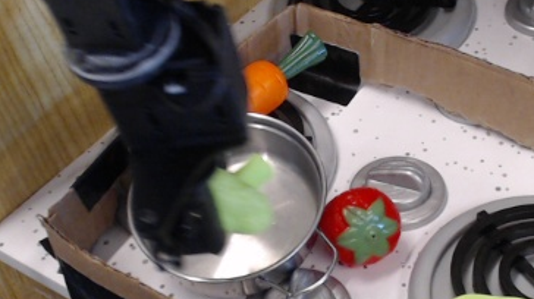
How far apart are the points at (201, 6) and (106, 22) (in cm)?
3.8
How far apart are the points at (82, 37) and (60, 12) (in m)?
0.01
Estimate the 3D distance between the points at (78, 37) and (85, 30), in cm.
0.6
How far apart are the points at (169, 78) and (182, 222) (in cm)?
6.5
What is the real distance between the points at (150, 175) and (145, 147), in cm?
1.4
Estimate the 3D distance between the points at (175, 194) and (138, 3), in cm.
7.0
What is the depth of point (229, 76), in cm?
31.1
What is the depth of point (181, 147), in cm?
33.3
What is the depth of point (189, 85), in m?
0.31
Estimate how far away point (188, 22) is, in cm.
30.8
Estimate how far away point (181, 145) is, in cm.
33.4
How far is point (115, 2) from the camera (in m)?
0.28
